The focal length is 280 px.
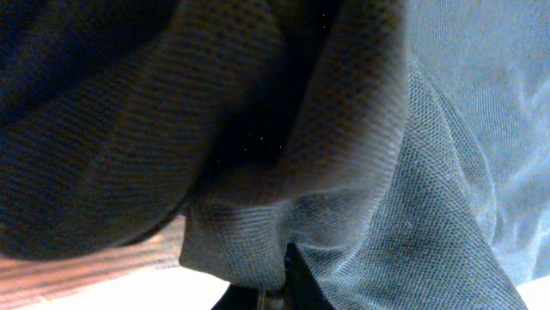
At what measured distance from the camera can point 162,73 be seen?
64mm

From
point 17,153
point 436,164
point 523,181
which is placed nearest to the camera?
point 17,153

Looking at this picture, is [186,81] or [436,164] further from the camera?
[436,164]

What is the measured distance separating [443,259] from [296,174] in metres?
0.067

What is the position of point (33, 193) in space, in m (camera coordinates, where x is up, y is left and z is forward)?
(-0.009, 0.057, 0.065)

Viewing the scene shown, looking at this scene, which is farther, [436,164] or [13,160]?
[436,164]

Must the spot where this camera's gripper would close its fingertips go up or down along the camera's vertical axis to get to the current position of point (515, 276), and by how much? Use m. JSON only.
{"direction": "down", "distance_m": 0.044}

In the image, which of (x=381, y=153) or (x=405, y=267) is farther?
(x=405, y=267)

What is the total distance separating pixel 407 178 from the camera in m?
0.093

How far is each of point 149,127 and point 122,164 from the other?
1.2 cm

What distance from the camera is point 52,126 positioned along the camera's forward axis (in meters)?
0.063

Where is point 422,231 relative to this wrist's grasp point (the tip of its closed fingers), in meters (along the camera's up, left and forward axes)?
(0.008, -0.052, 0.001)

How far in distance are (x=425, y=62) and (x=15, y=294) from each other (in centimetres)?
14.1

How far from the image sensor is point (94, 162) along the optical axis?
0.066 m

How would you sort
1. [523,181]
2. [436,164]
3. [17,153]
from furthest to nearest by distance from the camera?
[523,181] → [436,164] → [17,153]

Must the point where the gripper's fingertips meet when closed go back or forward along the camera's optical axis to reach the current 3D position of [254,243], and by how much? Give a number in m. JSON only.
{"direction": "back", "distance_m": 0.022}

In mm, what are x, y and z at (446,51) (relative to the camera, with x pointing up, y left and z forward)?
(38, -61, 100)

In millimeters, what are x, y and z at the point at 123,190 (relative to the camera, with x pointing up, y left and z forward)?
(-9, 39, 71)

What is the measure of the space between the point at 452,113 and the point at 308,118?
0.072 m

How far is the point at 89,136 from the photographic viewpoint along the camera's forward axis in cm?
6.5

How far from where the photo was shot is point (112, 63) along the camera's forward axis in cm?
6.3

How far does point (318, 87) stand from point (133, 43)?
0.143 feet

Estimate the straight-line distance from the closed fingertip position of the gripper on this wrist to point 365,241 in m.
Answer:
0.034

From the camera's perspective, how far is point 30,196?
0.065 metres

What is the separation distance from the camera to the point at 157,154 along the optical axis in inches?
2.76

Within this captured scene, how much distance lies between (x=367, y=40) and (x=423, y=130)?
0.141 feet

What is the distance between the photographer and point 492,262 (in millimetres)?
97
